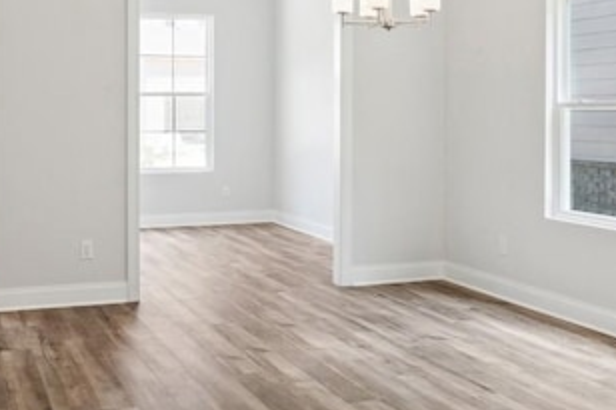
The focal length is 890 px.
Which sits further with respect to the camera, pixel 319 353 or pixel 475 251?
pixel 475 251

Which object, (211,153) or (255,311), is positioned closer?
(255,311)

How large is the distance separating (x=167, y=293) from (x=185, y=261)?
1.32 m

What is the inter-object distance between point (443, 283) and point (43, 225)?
295cm

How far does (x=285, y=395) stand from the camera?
4.08m

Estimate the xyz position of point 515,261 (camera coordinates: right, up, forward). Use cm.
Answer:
(139, -37, 612)

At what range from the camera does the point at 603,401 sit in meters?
4.07

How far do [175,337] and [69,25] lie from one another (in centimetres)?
217

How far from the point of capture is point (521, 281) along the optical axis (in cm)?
607

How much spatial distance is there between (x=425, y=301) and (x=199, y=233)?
3.69m

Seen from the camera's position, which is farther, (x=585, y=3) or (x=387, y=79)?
(x=387, y=79)

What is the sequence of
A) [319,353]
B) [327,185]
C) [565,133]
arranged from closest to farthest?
[319,353], [565,133], [327,185]

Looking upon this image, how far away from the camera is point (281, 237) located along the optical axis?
898 cm

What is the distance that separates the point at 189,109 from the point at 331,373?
584 centimetres

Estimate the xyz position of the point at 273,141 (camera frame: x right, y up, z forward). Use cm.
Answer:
(-40, 73, 1003)

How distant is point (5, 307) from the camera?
18.5 feet

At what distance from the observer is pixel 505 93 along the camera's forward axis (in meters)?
6.11

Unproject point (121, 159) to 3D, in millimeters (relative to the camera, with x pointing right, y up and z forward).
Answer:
(-1250, 307, 5870)

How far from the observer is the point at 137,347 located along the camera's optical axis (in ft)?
15.9

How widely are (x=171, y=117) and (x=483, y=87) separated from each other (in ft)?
14.4

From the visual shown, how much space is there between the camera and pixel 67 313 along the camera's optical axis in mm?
5609

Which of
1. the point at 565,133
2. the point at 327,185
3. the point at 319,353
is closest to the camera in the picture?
the point at 319,353

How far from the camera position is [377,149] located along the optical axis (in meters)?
6.62
